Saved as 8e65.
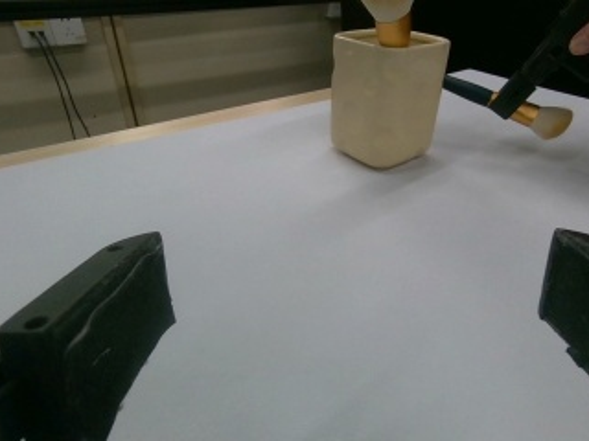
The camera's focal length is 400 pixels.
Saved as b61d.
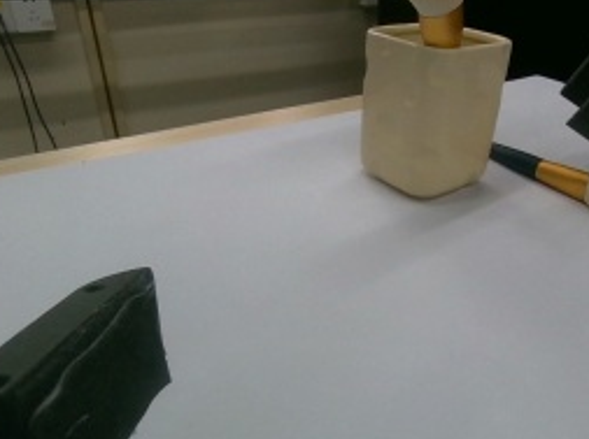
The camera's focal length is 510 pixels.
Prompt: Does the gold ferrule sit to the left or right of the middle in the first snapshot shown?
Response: right

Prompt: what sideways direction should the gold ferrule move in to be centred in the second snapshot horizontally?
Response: left

